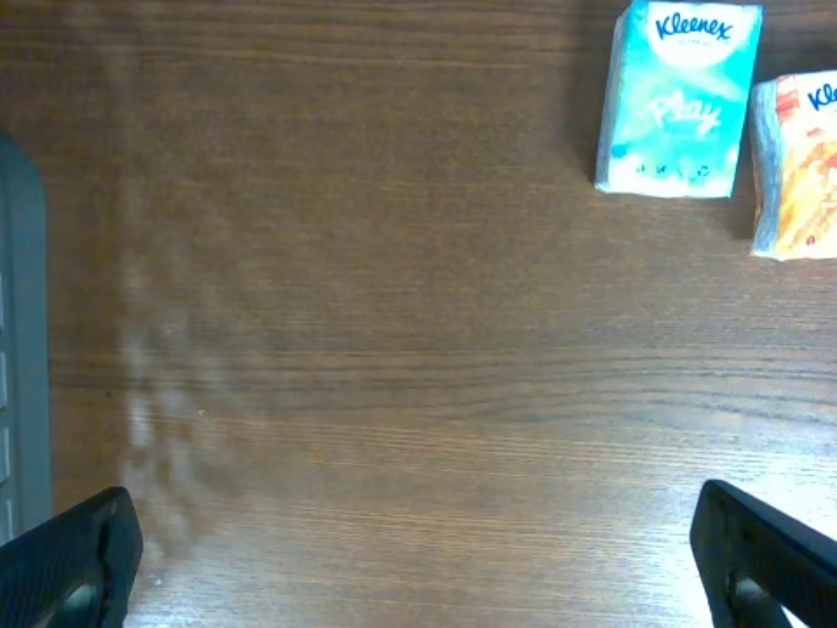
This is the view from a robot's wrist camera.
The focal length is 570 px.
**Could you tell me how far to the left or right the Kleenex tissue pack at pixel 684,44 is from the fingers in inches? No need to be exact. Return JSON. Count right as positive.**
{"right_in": 4}

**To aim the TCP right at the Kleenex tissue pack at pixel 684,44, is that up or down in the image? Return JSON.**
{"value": "up"}

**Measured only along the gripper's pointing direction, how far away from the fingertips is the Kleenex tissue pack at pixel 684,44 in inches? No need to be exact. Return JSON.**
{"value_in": 7}

